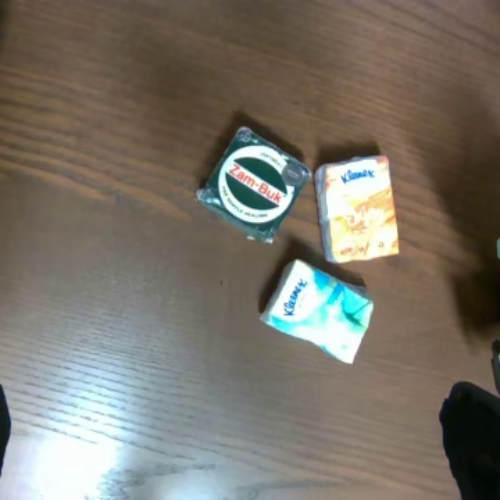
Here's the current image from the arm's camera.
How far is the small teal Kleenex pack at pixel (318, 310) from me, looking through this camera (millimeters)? about 322 millimeters
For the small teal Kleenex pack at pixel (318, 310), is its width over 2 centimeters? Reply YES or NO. YES
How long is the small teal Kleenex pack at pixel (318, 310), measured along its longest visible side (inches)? about 2.8 inches
